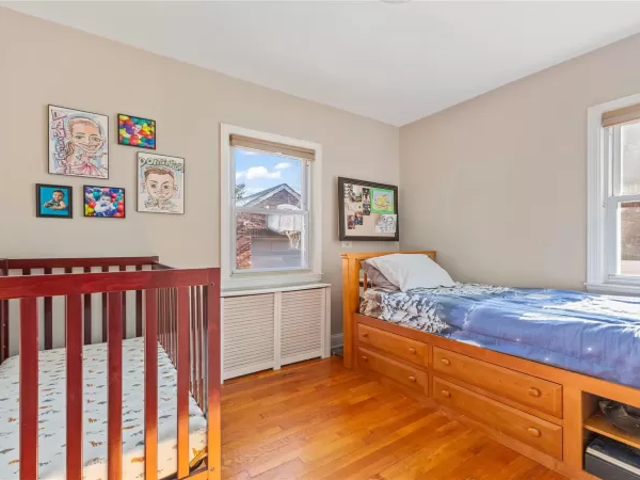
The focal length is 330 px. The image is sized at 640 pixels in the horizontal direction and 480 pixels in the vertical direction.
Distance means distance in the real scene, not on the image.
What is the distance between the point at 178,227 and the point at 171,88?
1010 mm

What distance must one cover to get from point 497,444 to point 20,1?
354 cm

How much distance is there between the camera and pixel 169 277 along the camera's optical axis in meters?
1.10

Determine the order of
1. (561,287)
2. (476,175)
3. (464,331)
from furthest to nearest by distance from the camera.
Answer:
(476,175)
(561,287)
(464,331)

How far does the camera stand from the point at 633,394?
132cm

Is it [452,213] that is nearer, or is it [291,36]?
[291,36]

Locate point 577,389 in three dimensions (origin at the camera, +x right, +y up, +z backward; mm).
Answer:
(1159, -674, -1475)

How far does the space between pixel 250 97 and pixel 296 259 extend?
146 cm

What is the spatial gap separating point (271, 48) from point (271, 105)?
0.61 metres

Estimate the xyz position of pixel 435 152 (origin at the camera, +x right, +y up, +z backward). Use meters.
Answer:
(1.17, 0.89, -3.34)

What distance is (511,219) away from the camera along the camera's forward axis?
2.74 metres

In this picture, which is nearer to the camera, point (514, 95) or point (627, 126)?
point (627, 126)

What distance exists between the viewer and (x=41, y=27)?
6.61ft

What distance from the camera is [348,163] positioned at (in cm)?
334

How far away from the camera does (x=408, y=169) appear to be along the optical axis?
365 centimetres

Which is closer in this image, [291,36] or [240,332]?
[291,36]

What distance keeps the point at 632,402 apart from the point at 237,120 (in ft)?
9.42

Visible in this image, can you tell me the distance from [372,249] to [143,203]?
7.14ft

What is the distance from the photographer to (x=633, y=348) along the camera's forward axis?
1325mm

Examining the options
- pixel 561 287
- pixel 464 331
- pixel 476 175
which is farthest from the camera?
pixel 476 175

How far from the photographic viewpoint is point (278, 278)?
2919mm

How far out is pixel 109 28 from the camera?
83.1 inches

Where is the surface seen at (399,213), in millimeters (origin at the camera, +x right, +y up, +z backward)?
(897, 295, -3730)
